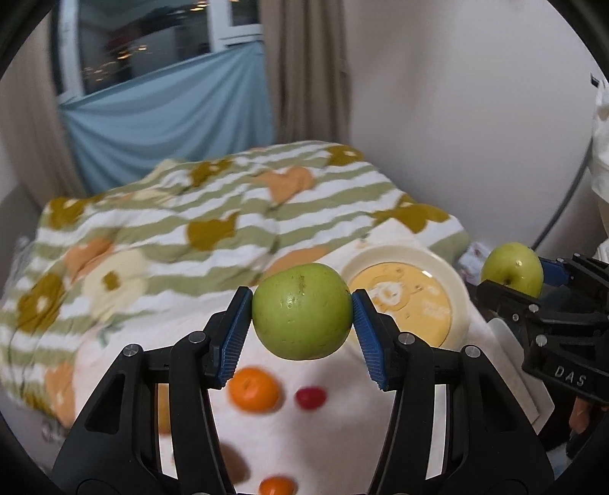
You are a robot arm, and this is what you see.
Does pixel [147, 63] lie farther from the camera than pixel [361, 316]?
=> Yes.
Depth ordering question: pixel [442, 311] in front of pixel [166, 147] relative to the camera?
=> Yes.
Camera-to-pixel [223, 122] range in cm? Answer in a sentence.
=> In camera coordinates, pixel [223, 122] has a depth of 124.9 cm.
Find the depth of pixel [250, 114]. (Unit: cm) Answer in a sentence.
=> The distance between the camera and pixel [250, 114] comes out to 128.8 cm.
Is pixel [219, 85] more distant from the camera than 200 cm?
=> No.
